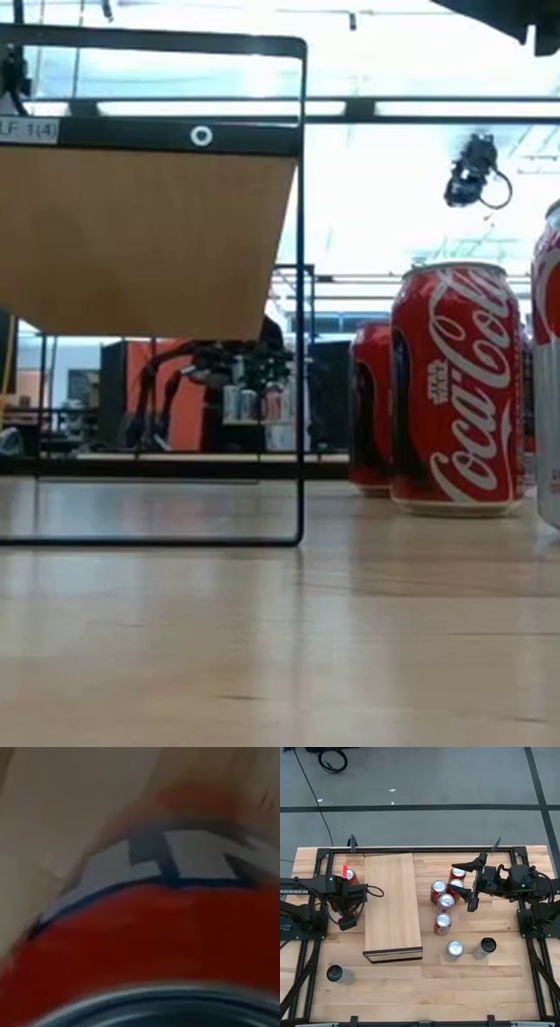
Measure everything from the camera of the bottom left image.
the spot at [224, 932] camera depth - 0.07 metres
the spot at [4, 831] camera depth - 0.18 metres
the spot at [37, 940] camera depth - 0.08 metres
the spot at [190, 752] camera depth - 0.16 metres
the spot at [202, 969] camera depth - 0.06 metres
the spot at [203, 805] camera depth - 0.17 metres
